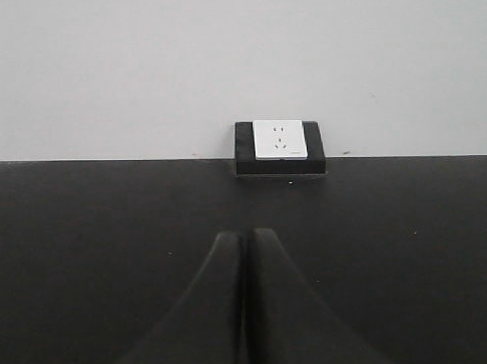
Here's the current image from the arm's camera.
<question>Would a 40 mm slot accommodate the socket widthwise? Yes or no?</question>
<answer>No.</answer>
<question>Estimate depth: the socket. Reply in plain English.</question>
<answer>I'd estimate 814 mm.</answer>
